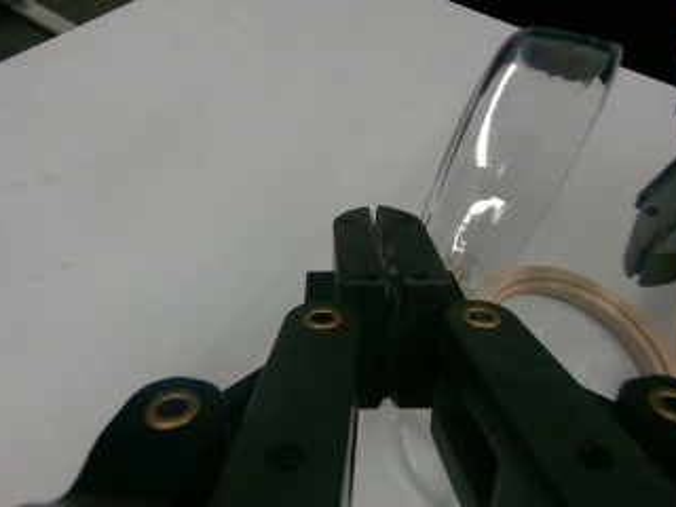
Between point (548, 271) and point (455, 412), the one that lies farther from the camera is point (548, 271).
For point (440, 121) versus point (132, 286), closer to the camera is point (132, 286).
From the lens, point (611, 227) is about 32.8 centimeters away.
